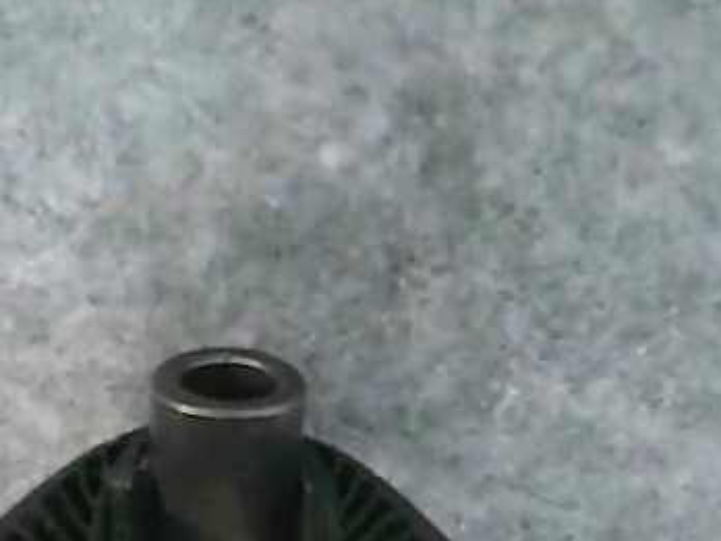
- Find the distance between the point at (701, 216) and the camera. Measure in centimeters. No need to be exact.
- About 13 cm
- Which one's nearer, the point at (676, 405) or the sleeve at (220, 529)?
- The sleeve at (220, 529)
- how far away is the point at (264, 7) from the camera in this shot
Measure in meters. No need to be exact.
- About 0.12 m
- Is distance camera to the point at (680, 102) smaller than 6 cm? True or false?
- False
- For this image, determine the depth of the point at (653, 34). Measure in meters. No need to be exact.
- About 0.13 m
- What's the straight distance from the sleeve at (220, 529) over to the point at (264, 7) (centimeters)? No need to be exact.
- About 7 cm
